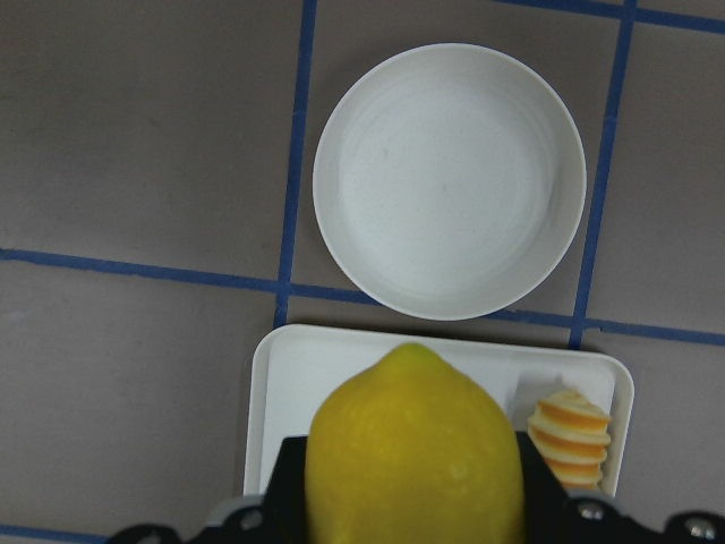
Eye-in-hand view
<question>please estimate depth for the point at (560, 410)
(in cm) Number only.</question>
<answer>40.5</answer>
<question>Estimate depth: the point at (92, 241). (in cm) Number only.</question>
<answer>41.2</answer>
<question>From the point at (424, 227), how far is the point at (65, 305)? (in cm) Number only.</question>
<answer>29.2</answer>
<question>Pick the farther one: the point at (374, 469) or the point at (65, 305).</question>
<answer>point at (65, 305)</answer>
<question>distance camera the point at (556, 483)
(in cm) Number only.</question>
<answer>12.4</answer>
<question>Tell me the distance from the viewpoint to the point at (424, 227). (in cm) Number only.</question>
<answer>41.2</answer>
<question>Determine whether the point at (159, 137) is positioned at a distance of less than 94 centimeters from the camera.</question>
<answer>Yep.</answer>
